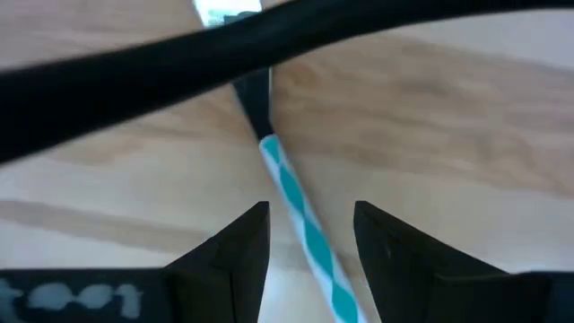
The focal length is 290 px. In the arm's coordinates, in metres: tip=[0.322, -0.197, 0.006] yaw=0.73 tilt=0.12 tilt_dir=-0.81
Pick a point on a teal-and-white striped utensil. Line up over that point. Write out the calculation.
Teal-and-white striped utensil: pixel (303, 223)
Going straight down, the gripper lands at: (313, 196)
Gap right in the picture ≈ -0.004 m
Gap up in the picture ≈ -0.012 m
Picture right, in the arm's axes = (cos(yaw), sin(yaw)) = (cos(0.73), sin(0.73)) = (0.745, 0.667)
Picture up, in the arm's axes = (-sin(yaw), cos(yaw)) = (-0.667, 0.745)
Move = gap right * picture right + gap up * picture up = -0.004 * (0.745, 0.667) + (-0.012) * (-0.667, 0.745) = (0.005, -0.012) m
New position = tip + move = (0.322, -0.197) + (0.005, -0.012) = (0.327, -0.209) m
Distance to move = sqrt(0.005^2 + (-0.012)^2) = 0.013 m
Lined up to begin with (within 0.02 m)? 0.013 < 0.02, so yes
